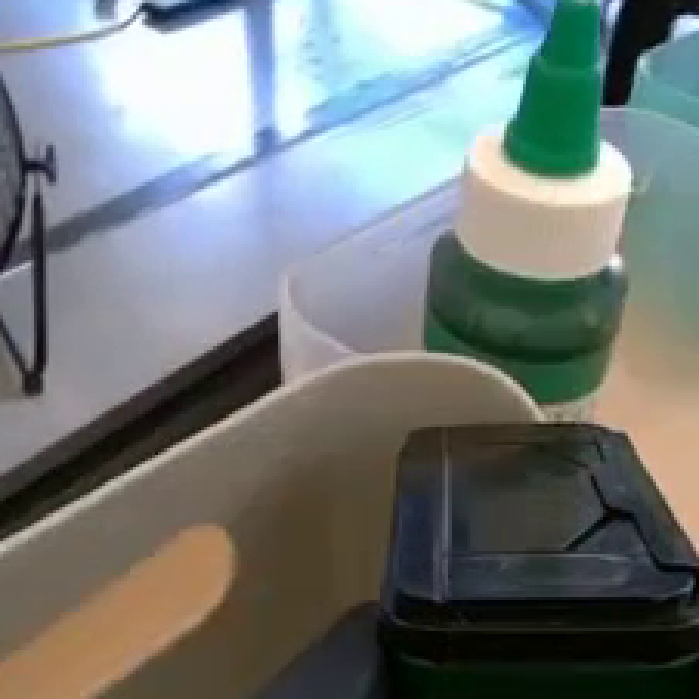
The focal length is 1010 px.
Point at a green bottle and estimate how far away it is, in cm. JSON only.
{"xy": [527, 279], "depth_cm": 15.3}
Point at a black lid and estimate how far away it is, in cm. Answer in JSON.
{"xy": [539, 561], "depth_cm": 9.2}
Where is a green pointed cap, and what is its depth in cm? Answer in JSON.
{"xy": [555, 128], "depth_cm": 14.7}
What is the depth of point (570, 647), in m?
0.086
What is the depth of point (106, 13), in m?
2.550
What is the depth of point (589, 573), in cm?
9.0
